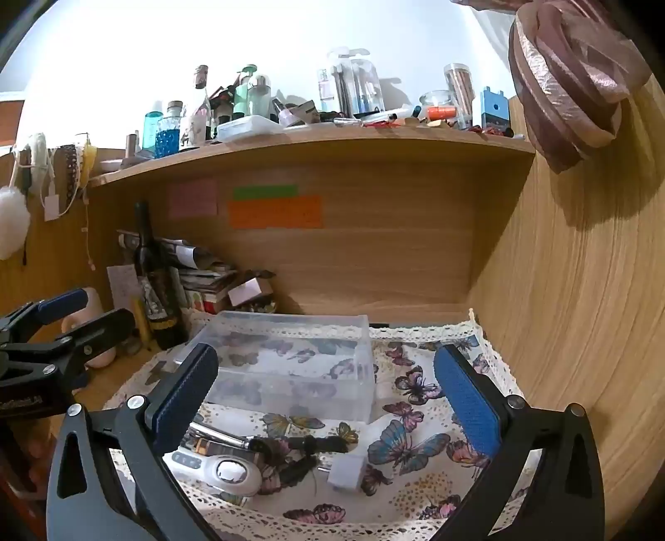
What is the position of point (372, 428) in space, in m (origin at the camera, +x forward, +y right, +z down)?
(0.273, 0.056, 0.187)

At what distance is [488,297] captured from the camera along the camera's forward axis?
0.40 m

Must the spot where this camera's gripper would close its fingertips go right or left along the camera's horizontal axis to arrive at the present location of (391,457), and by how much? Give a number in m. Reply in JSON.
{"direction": "right", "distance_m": 0.071}

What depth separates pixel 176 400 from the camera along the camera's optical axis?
0.07 metres

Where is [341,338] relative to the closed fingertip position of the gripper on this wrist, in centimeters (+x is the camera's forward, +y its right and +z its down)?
(35.0, 2.8, 8.1)

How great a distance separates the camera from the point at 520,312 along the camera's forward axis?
28.7 centimetres

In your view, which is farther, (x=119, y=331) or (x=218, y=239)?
(x=218, y=239)

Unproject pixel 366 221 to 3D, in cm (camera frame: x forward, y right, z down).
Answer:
(49.8, 7.9, -10.8)

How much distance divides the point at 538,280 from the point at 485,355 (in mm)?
176

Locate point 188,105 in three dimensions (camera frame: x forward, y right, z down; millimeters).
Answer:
(305, -225, -277)

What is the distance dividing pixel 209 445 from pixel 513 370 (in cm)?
41.3

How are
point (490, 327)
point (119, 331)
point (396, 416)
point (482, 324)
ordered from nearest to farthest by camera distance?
point (119, 331) → point (396, 416) → point (490, 327) → point (482, 324)

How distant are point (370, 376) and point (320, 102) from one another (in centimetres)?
48.9

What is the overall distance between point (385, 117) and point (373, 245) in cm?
28.0

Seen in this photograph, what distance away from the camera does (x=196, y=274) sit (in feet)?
1.54

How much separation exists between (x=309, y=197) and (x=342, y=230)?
0.306ft

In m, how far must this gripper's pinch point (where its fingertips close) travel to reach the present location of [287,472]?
0.20

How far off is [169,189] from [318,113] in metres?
0.47

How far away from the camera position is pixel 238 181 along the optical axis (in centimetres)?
50.5

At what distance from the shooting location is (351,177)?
0.47m

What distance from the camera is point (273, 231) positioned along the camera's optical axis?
52.9cm

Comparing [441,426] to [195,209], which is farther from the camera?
[195,209]

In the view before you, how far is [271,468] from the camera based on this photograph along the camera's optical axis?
0.709 ft

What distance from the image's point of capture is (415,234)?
489 millimetres

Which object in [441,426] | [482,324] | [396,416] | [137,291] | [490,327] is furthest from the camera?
[137,291]

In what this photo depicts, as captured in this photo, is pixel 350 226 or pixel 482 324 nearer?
pixel 482 324

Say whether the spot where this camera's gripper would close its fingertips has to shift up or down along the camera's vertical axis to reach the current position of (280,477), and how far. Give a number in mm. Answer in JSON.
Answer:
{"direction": "down", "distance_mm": 175}
